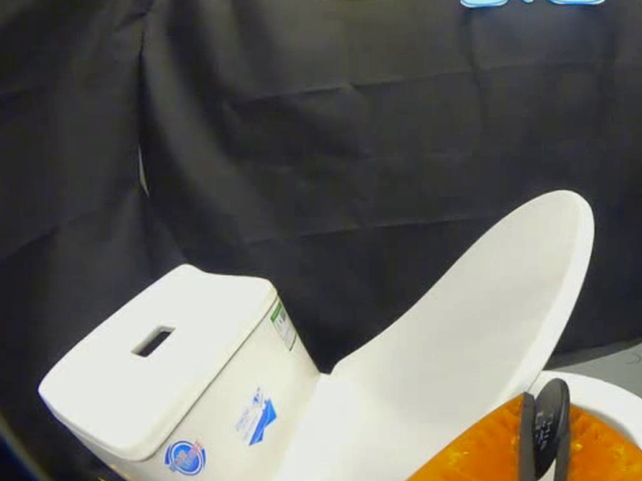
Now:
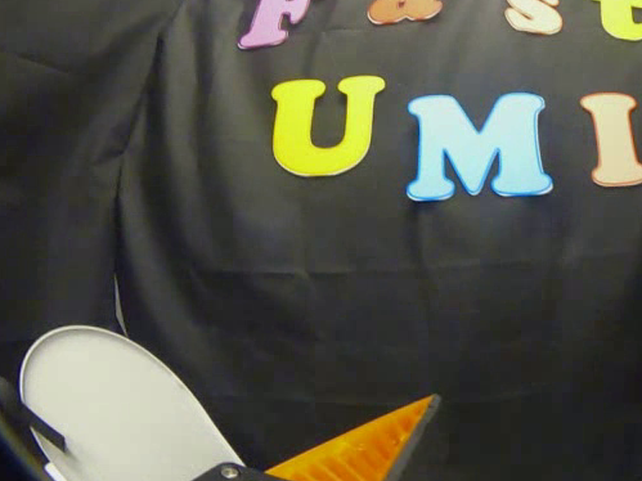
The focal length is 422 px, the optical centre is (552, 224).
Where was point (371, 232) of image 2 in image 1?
[421, 41]
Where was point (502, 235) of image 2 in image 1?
[557, 39]
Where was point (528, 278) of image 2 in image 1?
[580, 87]
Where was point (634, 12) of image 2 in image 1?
out of view
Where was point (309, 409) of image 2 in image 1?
[353, 233]
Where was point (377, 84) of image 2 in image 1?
out of view
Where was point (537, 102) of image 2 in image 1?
out of view
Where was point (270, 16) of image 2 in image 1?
out of view
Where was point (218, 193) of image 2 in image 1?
[254, 27]
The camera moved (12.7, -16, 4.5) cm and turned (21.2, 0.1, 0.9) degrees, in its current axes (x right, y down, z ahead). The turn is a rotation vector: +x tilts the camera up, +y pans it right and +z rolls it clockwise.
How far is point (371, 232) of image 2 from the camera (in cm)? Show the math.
Same point in image 1: (421, 41)
Lens distortion: too large to triangulate
Estimated depth: about 96.6 cm
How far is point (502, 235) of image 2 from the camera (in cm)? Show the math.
Same point in image 1: (557, 39)
Lens distortion: too large to triangulate
Estimated depth: about 104.3 cm
